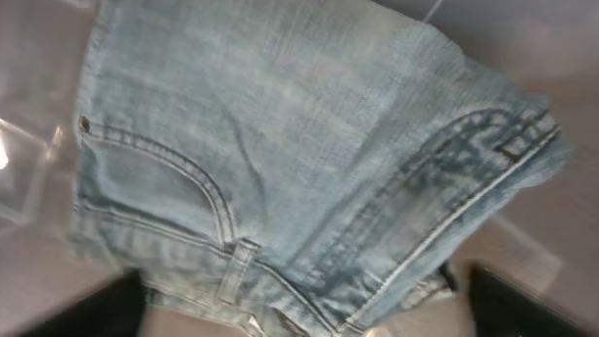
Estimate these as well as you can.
distance camera to the light jeans at [296, 139] = 6.9 inches
the point at [430, 310] vs the point at [241, 32] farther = The point at [430, 310]
nearer the camera, the point at [386, 151] or the point at [75, 17] = The point at [386, 151]
excess range of the point at [471, 258] relative to the point at [341, 113] = 2.2 inches
camera range to the point at [46, 88] = 8.7 inches
